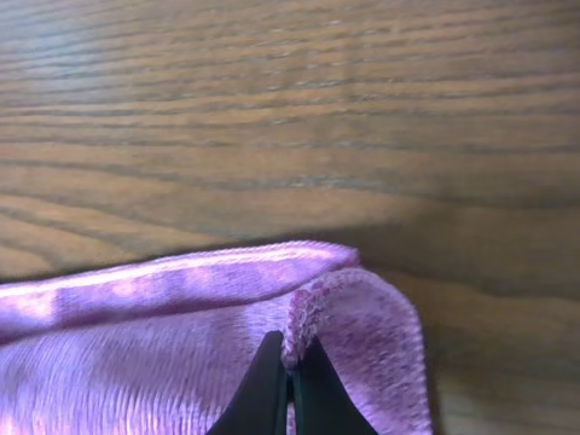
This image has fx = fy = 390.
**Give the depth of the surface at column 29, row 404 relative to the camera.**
About 13.1cm.

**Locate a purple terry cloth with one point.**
column 141, row 351

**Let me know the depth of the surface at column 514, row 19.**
Approximately 12.5cm.

